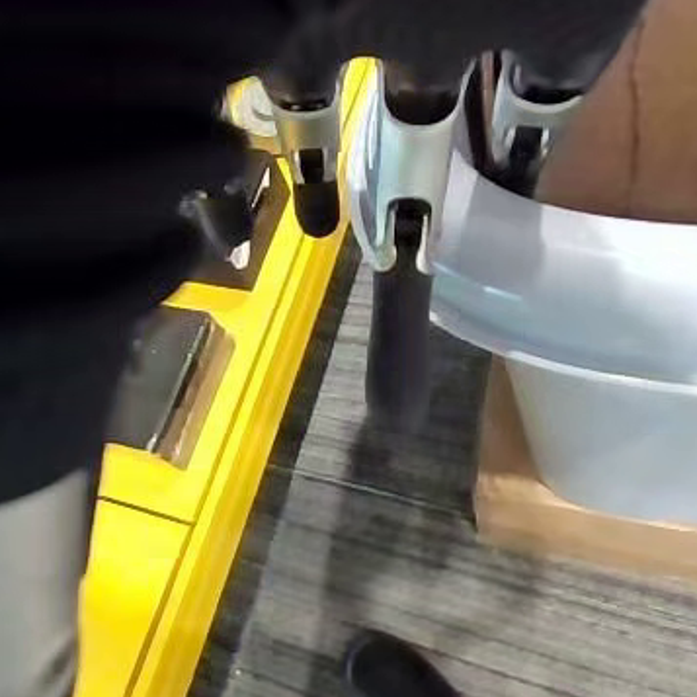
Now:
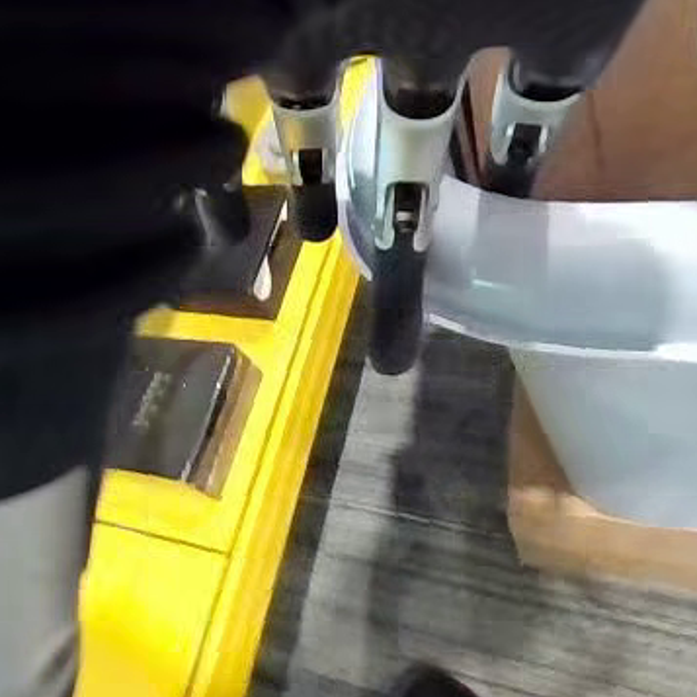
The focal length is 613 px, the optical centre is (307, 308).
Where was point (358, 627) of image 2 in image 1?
[314, 595]
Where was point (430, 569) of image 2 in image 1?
[389, 542]
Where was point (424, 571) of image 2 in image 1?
[383, 543]
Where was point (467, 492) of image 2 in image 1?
[431, 470]
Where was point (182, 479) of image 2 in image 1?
[148, 448]
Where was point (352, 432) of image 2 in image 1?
[321, 404]
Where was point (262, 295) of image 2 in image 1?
[240, 264]
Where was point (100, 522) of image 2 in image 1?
hidden
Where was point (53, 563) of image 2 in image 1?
on the gripper
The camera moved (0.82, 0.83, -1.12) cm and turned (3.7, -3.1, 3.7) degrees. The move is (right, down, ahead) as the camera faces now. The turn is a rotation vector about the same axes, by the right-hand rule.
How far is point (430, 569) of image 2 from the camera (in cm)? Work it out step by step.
Match in image 1: (389, 542)
Lens distortion: small
With the camera's turn undone = (389, 542) rotated by (-3.7, 3.1, -3.7) degrees = (443, 584)
Parallax in y = 584 - 569 = 15 px
Pixels from centre = 584 - 308 = 276 px
Depth = (focal length * move down - pixels from centre * move ahead) / parallax = (613 * 0.83 - 276 * (-1.12)) / 15 = (508.79 - (-309.12)) / 15 = 817.91 / 15 = 54.5 cm
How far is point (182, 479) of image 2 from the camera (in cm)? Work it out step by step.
Match in image 1: (148, 448)
Lens distortion: small
With the camera's turn undone = (148, 448) rotated by (-3.7, 3.1, -3.7) degrees = (191, 497)
Parallax in y = 497 - 479 = 18 px
Pixels from centre = 497 - 308 = 189 px
Depth = (focal length * move down - pixels from centre * move ahead) / parallax = (613 * 0.83 - 189 * (-1.12)) / 18 = (508.79 - (-211.68)) / 18 = 720.47 / 18 = 40.0 cm
